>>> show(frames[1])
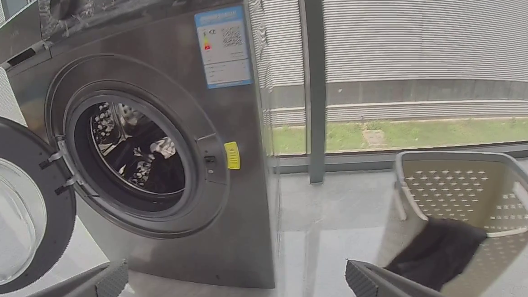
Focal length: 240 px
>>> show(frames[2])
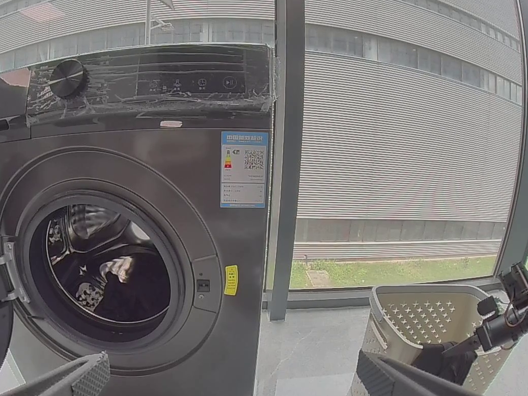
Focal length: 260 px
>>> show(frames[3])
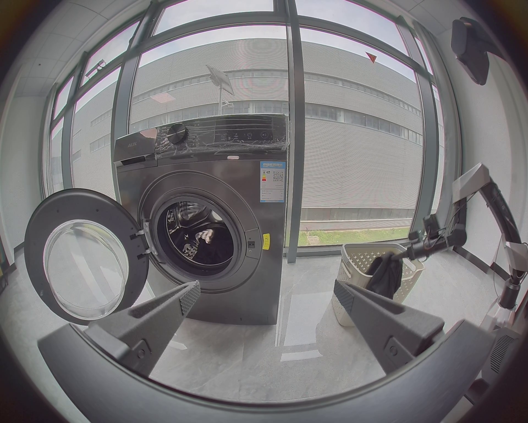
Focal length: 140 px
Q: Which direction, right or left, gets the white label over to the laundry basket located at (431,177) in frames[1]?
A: Right.
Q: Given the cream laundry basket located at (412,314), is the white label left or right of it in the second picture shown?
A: Left.
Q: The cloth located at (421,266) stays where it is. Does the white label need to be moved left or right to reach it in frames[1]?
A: Right.
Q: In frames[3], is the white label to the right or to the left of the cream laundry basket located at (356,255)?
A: Left.
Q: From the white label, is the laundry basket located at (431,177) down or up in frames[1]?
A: Down.
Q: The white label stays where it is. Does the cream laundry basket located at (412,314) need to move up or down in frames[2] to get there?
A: Up.
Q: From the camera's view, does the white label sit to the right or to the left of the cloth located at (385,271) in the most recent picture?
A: Left.
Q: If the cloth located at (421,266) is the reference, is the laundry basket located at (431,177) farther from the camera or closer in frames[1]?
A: Farther.
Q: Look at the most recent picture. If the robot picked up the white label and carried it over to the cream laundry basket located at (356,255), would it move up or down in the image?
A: Down.
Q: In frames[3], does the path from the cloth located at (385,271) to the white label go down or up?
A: Up.
